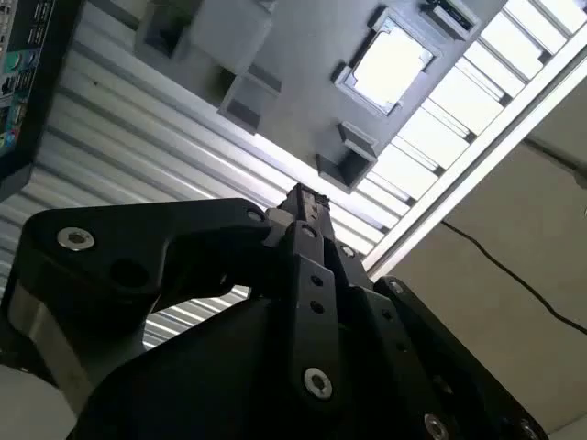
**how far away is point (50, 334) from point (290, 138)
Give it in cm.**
27.3 centimetres

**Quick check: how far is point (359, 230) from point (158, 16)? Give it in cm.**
25.7 centimetres

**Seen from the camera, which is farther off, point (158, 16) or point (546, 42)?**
point (546, 42)

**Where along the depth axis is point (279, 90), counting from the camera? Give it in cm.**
27.2 centimetres

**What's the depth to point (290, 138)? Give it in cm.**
32.0 centimetres

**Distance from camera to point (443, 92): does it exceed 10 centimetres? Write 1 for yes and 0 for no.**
1

